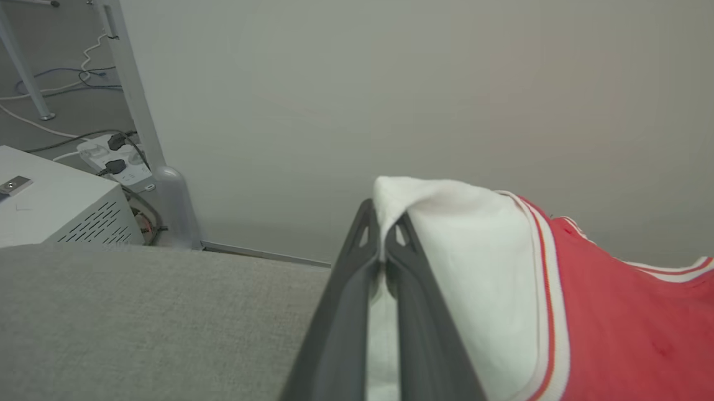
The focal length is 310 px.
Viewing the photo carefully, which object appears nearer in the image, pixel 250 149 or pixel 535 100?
pixel 535 100

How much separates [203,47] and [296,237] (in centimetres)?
29.1

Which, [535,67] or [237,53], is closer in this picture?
[535,67]

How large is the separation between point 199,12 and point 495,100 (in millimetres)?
313

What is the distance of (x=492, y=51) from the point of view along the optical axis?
10.94 inches

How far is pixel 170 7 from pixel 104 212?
377 millimetres

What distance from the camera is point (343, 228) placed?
467 millimetres

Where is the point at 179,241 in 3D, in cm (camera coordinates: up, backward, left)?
(-7.0, -52.7, 30.1)

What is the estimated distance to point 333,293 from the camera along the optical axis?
7.0 cm

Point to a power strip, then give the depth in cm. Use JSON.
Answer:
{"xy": [122, 153], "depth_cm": 76.2}

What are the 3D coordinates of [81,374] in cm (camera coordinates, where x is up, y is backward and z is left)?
(-9.0, -15.7, 14.2)

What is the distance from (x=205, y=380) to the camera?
0.164 meters

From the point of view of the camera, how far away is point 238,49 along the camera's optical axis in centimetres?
31.2

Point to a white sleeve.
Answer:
[464, 254]

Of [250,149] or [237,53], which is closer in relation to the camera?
[237,53]

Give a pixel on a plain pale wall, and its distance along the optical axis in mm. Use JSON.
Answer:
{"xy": [408, 67], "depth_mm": 299}

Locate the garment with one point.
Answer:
[644,328]

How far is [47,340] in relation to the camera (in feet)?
0.549

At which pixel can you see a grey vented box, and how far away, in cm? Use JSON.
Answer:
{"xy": [41, 203], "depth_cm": 45.3}

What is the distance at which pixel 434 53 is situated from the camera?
0.286 metres

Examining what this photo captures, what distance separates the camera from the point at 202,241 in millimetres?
542

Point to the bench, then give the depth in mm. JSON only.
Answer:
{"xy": [128, 328], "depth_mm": 181}

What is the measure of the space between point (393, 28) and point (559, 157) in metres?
0.243
